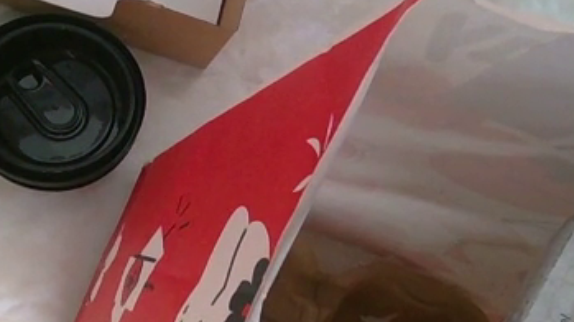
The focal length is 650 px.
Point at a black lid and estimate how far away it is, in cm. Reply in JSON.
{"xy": [51, 89], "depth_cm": 33.4}
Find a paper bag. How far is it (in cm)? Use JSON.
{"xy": [439, 142], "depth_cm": 19.0}
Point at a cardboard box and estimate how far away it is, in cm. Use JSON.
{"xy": [150, 27], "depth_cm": 34.3}
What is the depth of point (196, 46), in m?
0.355
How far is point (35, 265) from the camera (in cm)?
33.0
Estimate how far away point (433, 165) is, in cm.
20.6
